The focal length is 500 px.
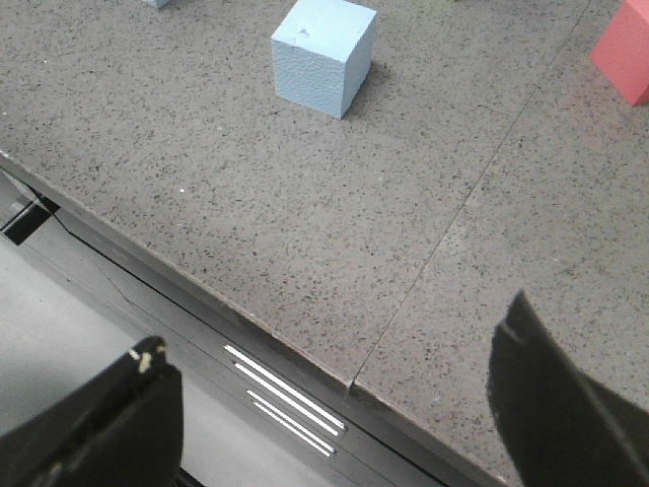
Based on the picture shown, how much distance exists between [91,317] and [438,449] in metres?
1.170

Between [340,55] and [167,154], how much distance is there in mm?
149

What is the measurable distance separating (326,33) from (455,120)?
12.6 centimetres

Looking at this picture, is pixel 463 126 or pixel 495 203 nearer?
pixel 495 203

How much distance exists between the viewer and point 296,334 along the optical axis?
0.315 m

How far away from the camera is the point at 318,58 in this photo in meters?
0.358

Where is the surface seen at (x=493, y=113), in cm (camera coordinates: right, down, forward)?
(14.1, -9.7, 41.1)

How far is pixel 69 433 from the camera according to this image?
75 millimetres

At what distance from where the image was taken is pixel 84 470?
75 mm

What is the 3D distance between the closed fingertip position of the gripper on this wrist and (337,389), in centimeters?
21.3

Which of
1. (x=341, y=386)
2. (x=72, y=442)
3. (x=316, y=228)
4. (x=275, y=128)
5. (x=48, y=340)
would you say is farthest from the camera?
(x=48, y=340)

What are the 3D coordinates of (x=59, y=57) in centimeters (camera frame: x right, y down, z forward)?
(-22.2, -14.8, 42.8)

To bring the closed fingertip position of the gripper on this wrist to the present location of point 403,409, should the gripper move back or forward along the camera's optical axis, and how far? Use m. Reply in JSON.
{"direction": "forward", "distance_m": 0.179}

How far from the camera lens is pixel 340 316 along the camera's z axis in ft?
1.059

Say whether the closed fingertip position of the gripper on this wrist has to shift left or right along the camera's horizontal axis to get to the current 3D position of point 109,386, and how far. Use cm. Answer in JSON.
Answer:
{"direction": "left", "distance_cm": 4.1}

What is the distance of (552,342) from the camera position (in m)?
0.309

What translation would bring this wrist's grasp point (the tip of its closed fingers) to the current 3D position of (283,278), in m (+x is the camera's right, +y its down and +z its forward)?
(-0.028, -0.001, 0.218)

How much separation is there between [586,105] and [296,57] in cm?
24.5

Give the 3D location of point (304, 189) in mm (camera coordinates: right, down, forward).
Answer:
(-12, -32, 370)

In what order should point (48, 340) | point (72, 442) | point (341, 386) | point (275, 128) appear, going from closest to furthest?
point (72, 442)
point (341, 386)
point (275, 128)
point (48, 340)

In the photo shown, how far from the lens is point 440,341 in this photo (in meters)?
0.317

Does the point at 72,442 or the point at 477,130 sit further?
the point at 477,130

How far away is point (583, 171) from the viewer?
15.16 inches

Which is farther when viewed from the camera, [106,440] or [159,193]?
[159,193]

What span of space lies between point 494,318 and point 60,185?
0.317 m

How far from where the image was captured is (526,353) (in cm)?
9.7

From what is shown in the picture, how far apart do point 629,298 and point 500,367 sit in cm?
28.2
